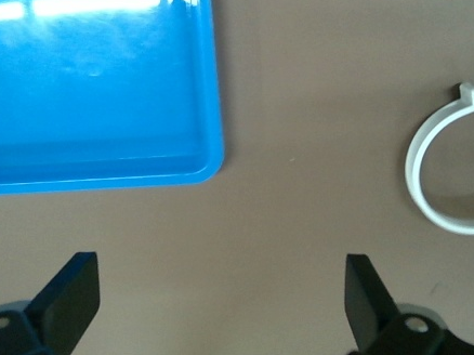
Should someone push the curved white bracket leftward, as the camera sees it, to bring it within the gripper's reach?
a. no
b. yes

b. yes

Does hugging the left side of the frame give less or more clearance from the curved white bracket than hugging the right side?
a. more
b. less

a. more

